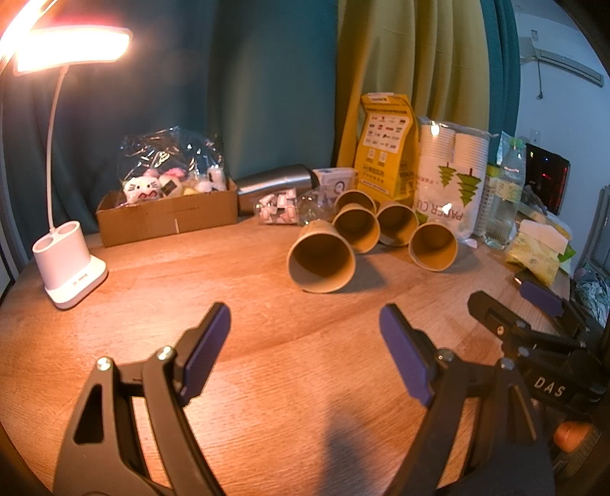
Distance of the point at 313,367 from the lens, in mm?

175 mm

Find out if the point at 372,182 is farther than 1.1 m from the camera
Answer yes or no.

no

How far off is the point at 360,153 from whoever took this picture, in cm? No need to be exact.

51 cm

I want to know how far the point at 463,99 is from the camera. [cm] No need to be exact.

56 cm

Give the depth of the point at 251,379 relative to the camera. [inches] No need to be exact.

6 in

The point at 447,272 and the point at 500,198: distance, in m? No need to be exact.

0.23 m

